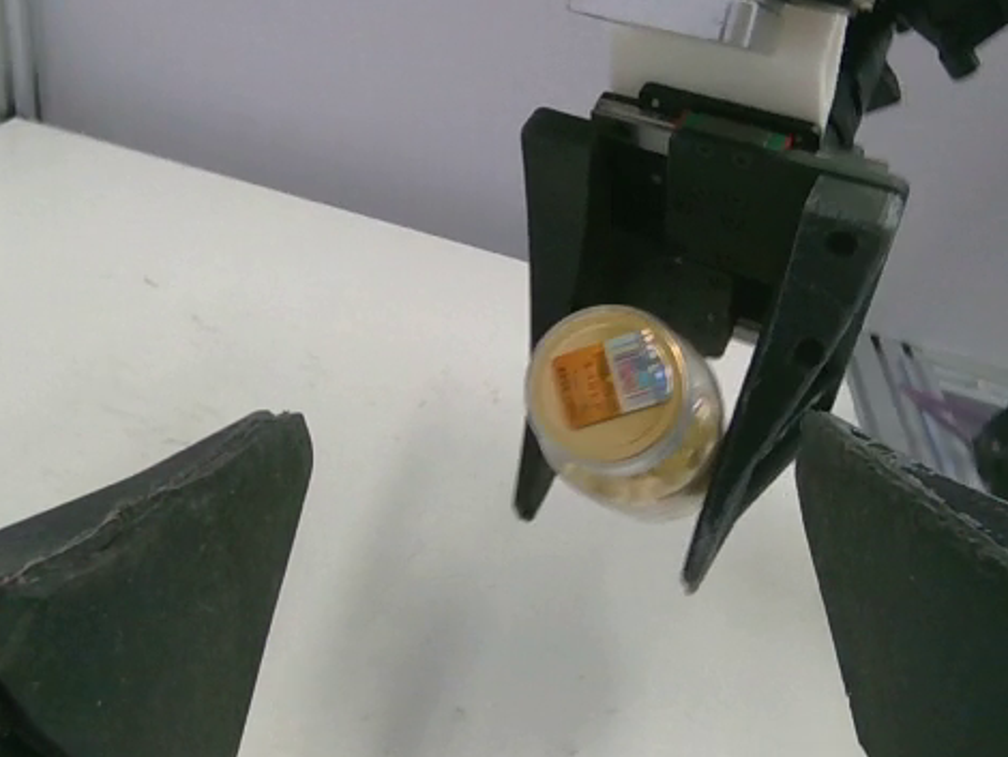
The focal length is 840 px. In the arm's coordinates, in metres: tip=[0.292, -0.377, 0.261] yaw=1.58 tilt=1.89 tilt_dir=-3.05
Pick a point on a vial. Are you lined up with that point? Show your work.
Vial: pixel (620, 408)
Going straight down, the gripper lands: below the image
Error right in the image ≈ 0.022 m
Error up in the image ≈ 0.040 m
Image right, in the arm's axes = (cos(yaw), sin(yaw)) = (cos(1.58), sin(1.58)) = (-0.009, 1.000)
Image up, in the arm's axes = (-sin(yaw), cos(yaw)) = (-1.000, -0.009)
Move = error right × image right + error up × image up = 0.022 × (-0.009, 1.000) + 0.040 × (-1.000, -0.009) = (-0.040, 0.022) m
New position = tip + move = (0.292, -0.377) + (-0.040, 0.022) = (0.252, -0.355) m
Length of the move = √((-0.040)² + 0.022²) = 0.046 m
Lined up (within 0.02 m)? 0.046 ≥ 0.02, so no
